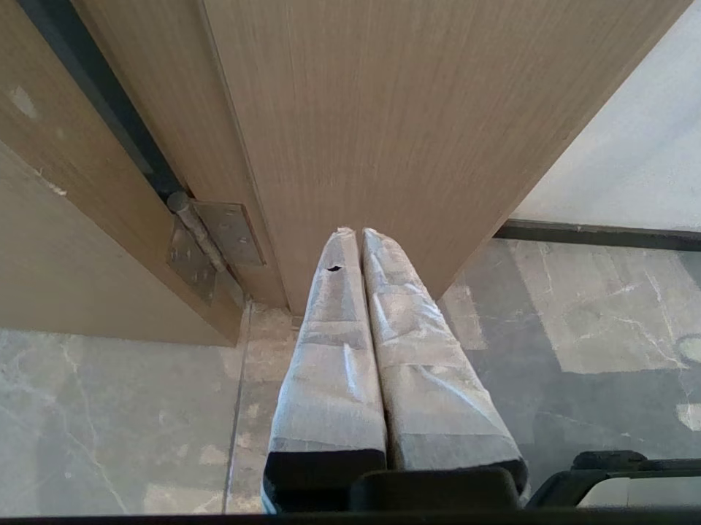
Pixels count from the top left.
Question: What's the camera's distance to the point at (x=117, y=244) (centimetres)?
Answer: 28.8 cm

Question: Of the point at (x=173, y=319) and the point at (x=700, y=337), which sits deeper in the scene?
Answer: The point at (x=700, y=337)

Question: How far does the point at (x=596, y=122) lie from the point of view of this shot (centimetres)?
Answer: 49.4 cm

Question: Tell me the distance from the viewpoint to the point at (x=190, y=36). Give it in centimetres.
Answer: 21.1 cm

